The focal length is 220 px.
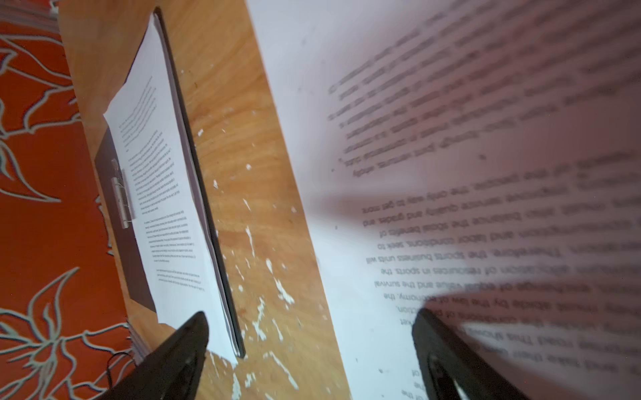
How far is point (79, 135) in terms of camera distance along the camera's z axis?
58.3cm

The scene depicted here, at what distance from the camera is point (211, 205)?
0.198m

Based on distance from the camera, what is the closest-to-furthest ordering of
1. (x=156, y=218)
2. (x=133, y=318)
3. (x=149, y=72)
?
(x=149, y=72), (x=156, y=218), (x=133, y=318)

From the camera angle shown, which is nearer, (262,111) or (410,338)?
(410,338)

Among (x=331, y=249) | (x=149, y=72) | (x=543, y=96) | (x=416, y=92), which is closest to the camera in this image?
(x=543, y=96)

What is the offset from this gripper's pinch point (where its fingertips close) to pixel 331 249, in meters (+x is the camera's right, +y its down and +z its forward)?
(0.010, -0.022, 0.028)

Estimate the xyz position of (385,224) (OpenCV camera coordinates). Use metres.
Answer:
(0.032, 0.013, 0.100)

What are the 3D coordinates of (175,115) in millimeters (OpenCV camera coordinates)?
(-127, -67, 206)

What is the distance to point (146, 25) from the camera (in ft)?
0.748

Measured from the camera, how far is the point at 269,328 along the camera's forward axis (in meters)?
0.171

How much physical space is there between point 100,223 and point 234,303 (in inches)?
25.69

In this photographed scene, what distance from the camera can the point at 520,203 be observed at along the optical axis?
0.071m

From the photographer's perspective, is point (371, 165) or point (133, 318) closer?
point (371, 165)

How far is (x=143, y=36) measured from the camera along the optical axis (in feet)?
0.747

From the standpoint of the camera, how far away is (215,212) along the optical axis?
19.7cm

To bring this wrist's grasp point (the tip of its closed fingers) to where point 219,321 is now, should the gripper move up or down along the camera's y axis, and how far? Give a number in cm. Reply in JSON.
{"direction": "down", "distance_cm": 6.7}

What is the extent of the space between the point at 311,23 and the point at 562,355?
152 mm

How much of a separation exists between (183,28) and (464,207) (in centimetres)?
23.2

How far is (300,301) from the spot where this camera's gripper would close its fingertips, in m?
0.052

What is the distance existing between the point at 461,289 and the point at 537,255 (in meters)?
0.026

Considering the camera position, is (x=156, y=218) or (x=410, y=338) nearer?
(x=410, y=338)

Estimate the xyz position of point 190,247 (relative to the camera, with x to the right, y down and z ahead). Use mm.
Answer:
(-132, 54, 239)

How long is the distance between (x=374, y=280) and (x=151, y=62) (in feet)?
0.911

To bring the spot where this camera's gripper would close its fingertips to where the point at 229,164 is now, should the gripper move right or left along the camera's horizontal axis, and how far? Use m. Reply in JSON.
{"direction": "left", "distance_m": 0.063}

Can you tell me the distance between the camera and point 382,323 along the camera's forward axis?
10.9 cm

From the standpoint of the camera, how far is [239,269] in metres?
0.186

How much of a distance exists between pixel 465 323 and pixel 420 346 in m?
0.020
